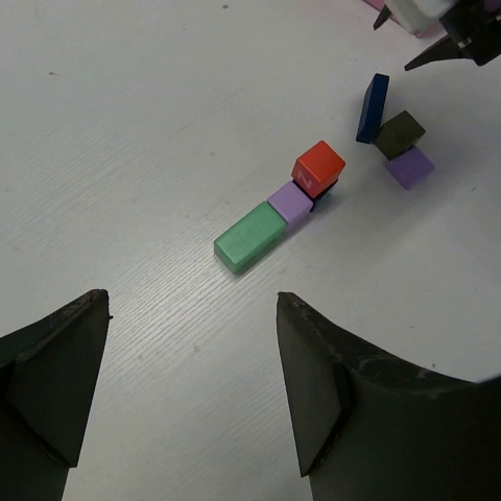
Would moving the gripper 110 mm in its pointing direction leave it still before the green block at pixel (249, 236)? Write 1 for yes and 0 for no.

1

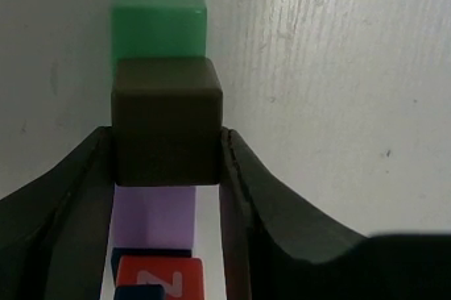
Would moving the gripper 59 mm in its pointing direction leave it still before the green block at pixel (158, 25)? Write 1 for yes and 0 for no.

0

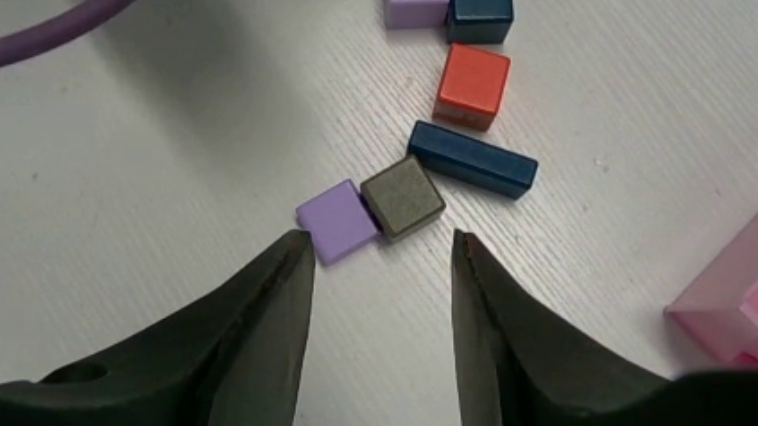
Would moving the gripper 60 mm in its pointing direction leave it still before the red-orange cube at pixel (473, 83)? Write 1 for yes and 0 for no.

1

